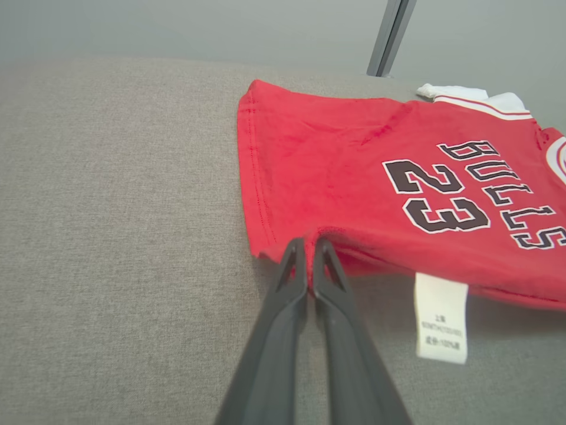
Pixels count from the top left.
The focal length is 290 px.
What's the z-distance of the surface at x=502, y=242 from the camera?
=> 23.1cm
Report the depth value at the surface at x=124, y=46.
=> 65.8cm
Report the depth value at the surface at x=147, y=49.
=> 66.3cm
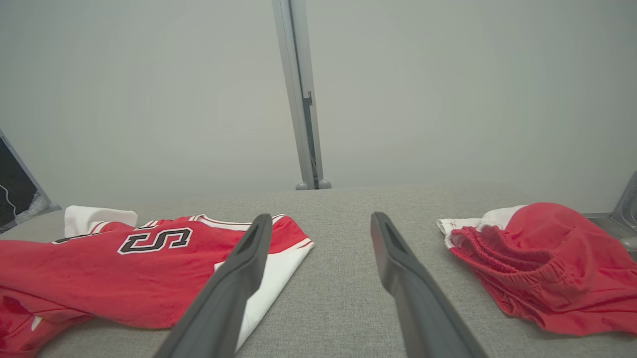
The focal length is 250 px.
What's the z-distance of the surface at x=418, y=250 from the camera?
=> 29.4cm
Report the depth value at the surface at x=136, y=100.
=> 69.1cm
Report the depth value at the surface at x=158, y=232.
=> 26.9cm
